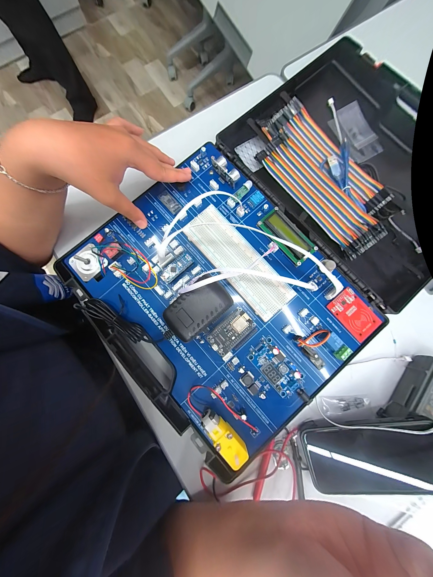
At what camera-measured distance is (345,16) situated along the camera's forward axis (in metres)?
0.40

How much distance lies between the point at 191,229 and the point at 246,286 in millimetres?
107

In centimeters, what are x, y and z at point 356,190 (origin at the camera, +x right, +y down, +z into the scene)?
(21.0, -14.7, 28.4)

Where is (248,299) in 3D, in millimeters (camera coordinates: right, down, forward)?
(41, 14, 245)

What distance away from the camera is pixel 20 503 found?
0.13 m

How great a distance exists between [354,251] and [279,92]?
10.63 inches

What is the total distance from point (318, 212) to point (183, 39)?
49.77 inches

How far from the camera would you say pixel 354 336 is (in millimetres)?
243

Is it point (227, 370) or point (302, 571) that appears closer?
point (302, 571)

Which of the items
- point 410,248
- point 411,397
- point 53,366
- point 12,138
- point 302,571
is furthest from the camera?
point 410,248

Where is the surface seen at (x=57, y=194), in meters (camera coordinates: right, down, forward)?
(-0.186, -0.111, 0.223)

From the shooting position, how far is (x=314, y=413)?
267 mm

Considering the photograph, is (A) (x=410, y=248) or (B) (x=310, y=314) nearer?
(B) (x=310, y=314)

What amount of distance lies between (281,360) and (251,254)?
0.14 meters

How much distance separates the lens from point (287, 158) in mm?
294

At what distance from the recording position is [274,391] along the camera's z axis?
237 mm

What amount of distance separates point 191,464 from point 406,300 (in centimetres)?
36.0

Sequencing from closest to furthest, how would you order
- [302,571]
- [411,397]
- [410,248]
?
[302,571]
[411,397]
[410,248]

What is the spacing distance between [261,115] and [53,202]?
0.33 metres

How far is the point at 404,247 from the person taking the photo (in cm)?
27.7

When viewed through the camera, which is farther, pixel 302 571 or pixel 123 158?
pixel 123 158

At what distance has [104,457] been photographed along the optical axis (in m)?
0.18

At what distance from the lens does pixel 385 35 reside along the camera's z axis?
0.38 m
